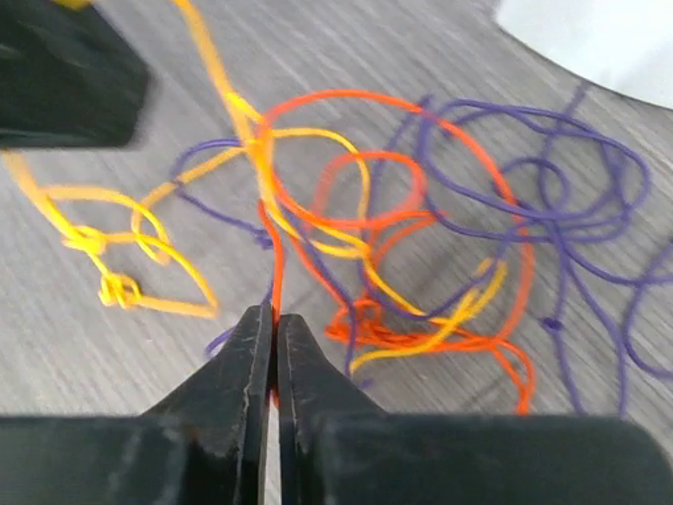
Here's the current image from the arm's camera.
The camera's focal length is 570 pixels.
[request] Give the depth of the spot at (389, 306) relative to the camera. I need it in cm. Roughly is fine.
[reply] 20
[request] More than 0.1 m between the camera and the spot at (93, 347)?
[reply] Yes.
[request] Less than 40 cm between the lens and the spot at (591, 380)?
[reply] Yes.
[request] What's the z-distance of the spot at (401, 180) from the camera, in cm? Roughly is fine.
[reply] 21
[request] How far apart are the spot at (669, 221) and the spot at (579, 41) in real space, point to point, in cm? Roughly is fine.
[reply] 6
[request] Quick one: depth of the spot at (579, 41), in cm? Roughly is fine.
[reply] 19
